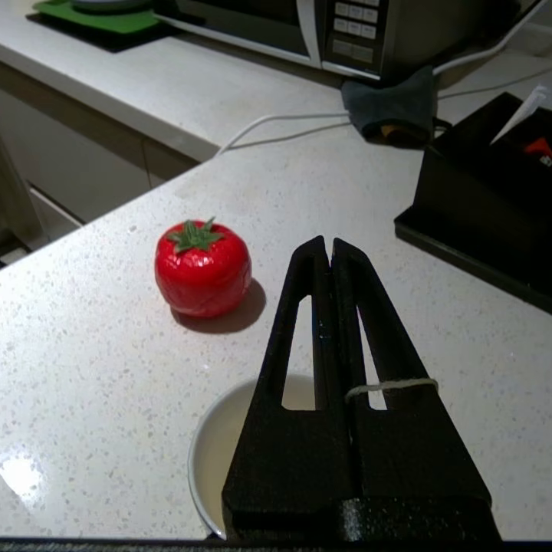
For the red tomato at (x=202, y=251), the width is 7.1 cm.
